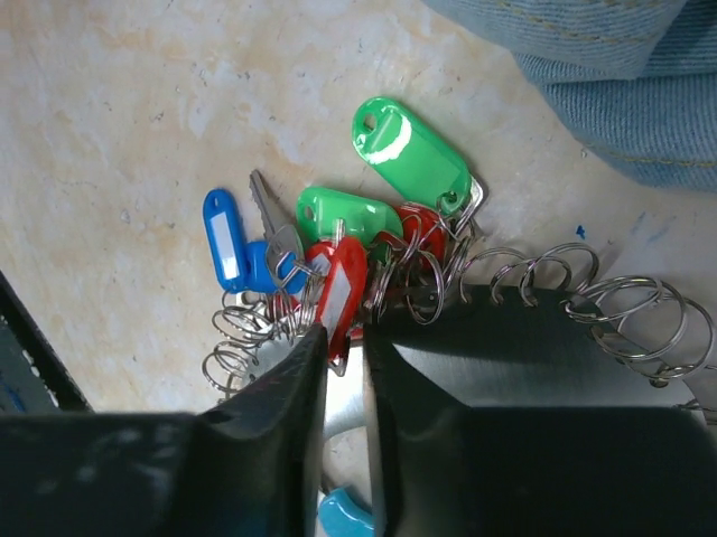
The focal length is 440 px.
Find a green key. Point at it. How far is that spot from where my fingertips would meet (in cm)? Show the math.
Where the fingertips would meet: pixel (347, 331), depth ≈ 14.9 cm
Green key: pixel (407, 153), depth ≈ 14.3 cm
Ahead = object depth − fingertip depth = 14.3 − 14.9 = -0.6 cm
Right of the fingertips ≈ 2.0 cm
Down from the fingertips ≈ -5.9 cm
Straight-line distance = √(ahead² + right² + down²) = √((-0.6)² + 2.0² + (-5.9)²) = 6.3 cm
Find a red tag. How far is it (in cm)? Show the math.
Location: (342, 295)
Edge pixels: (323, 291), (359, 301)
Span in pixels = √((359 − 323)² + (301 − 291)²) = 37 px
True span ≈ 1.2 cm
Depth = focal length × true span ÷ span in pixels = 440 × 1.2 ÷ 37 = 14.3 cm
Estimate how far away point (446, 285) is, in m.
0.141
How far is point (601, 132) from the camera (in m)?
0.105
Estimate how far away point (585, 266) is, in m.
0.125
